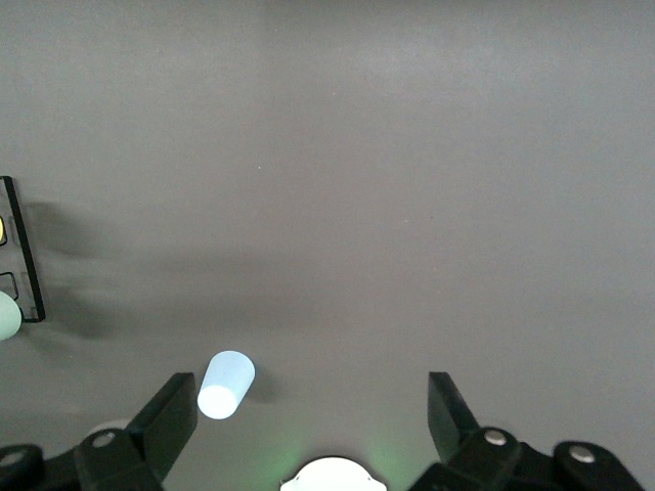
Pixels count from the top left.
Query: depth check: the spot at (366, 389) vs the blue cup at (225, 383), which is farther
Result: spot at (366, 389)
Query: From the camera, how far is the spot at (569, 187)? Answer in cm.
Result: 56.0
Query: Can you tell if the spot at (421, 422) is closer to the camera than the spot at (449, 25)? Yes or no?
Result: no
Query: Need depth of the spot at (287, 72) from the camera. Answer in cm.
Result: 52.2
